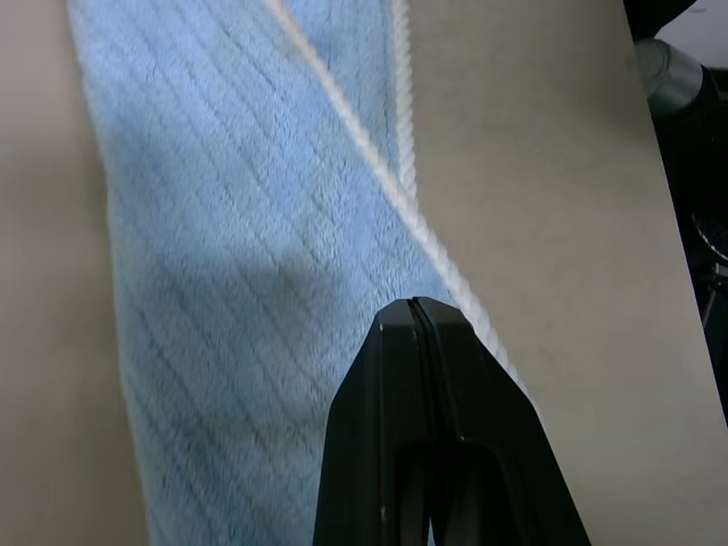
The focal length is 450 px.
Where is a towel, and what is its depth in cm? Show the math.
Position in the image: (264, 243)
Endpoints: (114, 282), (433, 237)
Size in the image = √((433 − 114)² + (282 − 237)²) = 322 px
True size ≈ 10.8 cm
Distance from the camera = focal length × true size ÷ size in the image = 450 × 10.8 ÷ 322 = 15.1 cm
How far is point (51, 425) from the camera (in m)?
0.130
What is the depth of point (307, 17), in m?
0.179
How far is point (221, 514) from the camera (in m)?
0.118
